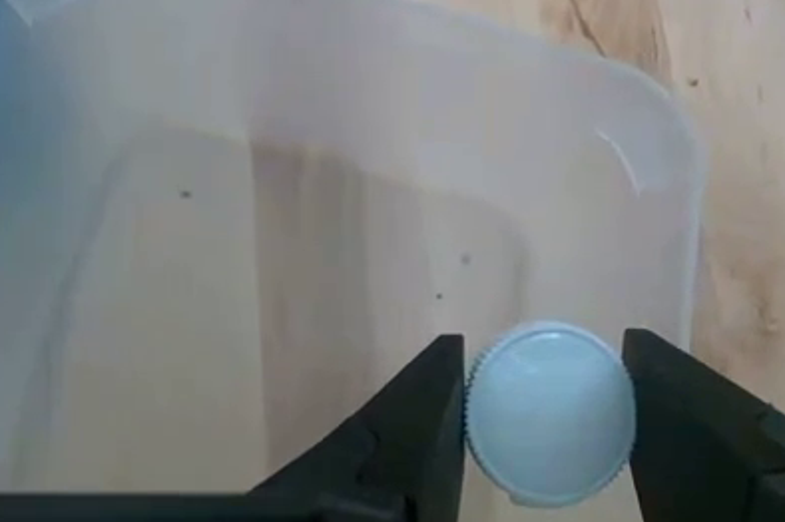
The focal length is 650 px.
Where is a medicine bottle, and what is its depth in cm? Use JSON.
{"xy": [548, 413], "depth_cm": 8.9}
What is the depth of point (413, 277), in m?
0.174
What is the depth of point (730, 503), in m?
0.054
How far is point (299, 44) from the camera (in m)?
0.181
